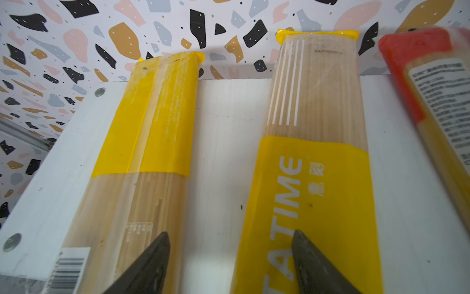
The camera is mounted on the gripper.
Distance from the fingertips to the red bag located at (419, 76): 8.2 inches.
